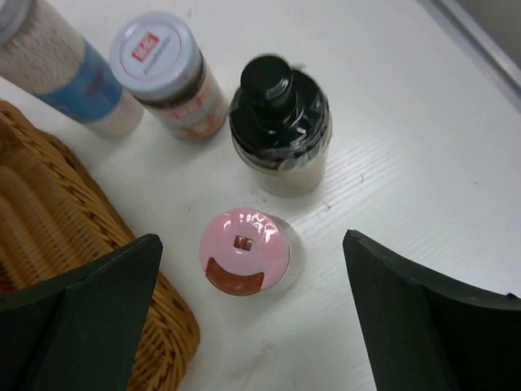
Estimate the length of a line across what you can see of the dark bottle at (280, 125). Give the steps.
Physical size ≈ 6.0 cm
Opposite edges: (229, 115), (331, 136)
Size in the image = √((331 − 229)² + (136 − 115)²) = 104 px
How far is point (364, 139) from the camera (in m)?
0.280
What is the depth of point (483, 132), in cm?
26.8
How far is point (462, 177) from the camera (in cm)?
26.3
